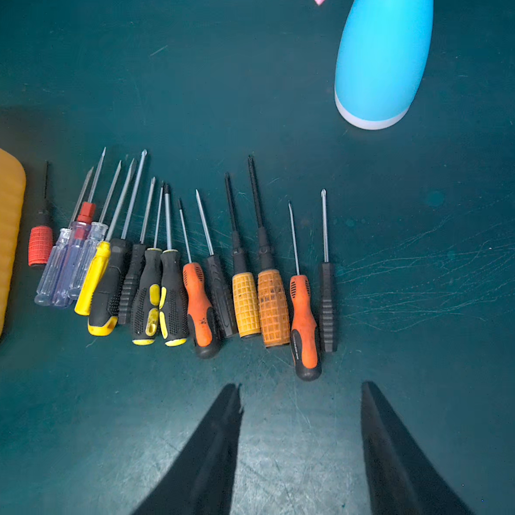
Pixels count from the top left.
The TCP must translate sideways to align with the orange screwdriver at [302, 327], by 0.008 metres right.
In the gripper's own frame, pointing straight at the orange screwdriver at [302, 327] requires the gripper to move down.
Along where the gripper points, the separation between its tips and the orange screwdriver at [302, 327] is 0.140 metres.
